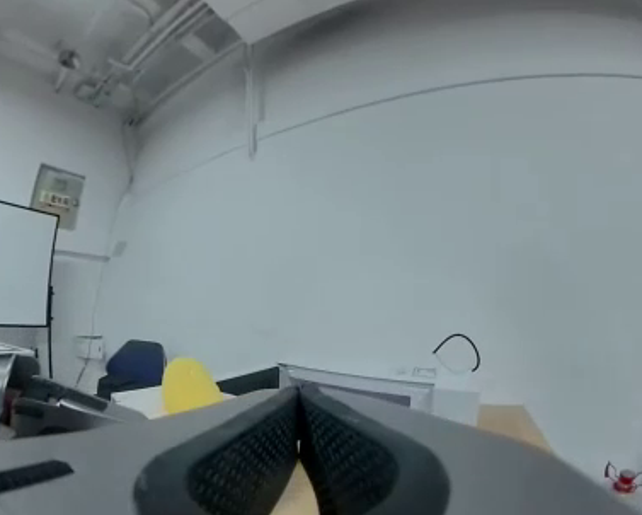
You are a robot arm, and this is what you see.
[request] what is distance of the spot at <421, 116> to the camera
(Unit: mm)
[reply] 1019 millimetres
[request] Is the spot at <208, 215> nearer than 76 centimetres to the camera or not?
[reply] No
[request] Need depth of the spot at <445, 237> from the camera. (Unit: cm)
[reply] 92.4 centimetres
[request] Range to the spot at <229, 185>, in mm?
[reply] 1456 millimetres
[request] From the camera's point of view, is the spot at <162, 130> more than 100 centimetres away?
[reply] Yes
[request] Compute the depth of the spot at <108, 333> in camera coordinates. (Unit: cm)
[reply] 194.0 centimetres
